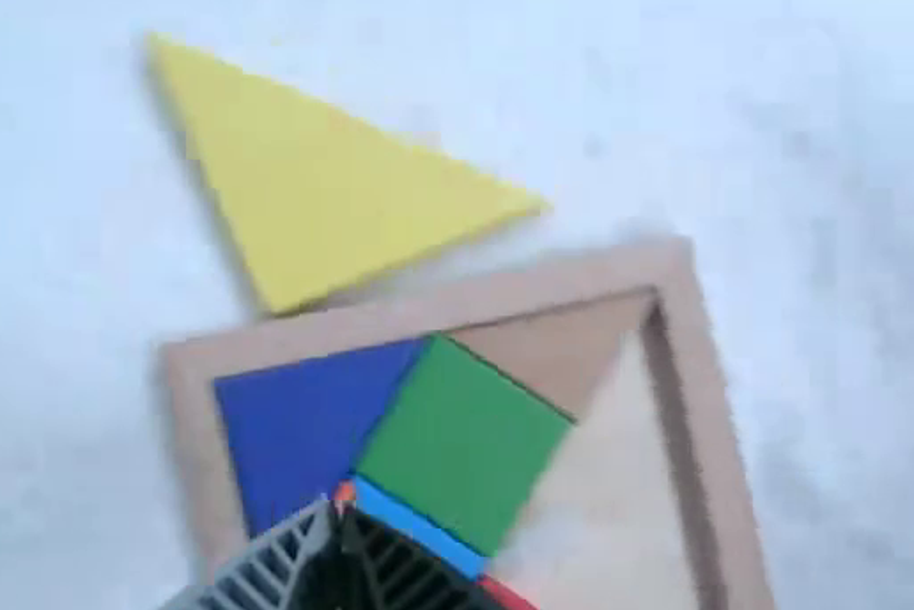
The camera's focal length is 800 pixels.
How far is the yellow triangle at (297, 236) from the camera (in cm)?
17.1
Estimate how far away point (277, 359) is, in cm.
17.0
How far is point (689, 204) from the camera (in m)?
0.170
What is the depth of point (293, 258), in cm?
16.9
